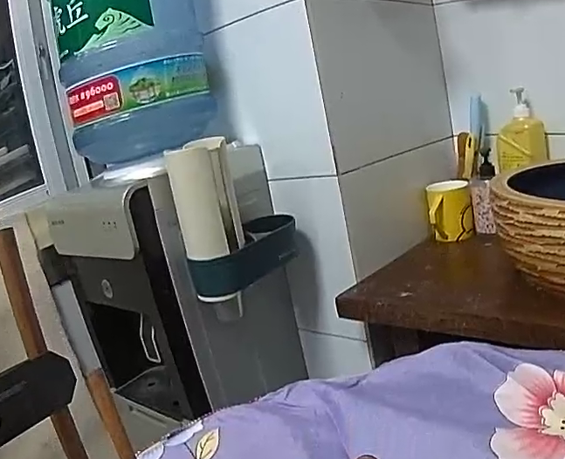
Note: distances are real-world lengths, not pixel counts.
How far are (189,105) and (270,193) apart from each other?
0.719 feet

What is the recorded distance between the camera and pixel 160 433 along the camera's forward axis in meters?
0.958

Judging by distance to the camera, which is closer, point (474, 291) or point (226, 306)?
point (474, 291)

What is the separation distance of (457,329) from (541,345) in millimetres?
126

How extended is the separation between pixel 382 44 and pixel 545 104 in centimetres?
34.2

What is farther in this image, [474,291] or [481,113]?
[481,113]

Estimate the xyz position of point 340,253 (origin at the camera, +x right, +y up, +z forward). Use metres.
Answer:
(0.097, -0.040, 0.906)

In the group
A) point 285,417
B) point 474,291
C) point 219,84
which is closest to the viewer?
point 285,417

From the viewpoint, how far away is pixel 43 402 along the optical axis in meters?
0.146

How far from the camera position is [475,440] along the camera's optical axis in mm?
411

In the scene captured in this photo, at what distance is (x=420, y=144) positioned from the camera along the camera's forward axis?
3.362 feet

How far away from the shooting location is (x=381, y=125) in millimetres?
937

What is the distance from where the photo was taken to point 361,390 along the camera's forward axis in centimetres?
51.6

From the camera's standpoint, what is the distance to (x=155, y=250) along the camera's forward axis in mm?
803

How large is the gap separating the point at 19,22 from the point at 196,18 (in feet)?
1.301

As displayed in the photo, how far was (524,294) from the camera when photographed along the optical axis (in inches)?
27.48

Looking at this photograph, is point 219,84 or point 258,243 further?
point 219,84

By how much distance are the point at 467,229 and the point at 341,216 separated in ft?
0.912

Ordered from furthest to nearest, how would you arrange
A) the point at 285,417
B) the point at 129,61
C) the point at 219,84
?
1. the point at 219,84
2. the point at 129,61
3. the point at 285,417

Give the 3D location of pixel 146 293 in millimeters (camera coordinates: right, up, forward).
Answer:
(-214, -93, 820)

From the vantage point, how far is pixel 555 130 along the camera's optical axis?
955mm

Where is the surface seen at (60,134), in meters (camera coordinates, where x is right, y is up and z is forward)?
(-0.465, 0.216, 1.057)

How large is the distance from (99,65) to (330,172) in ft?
1.368
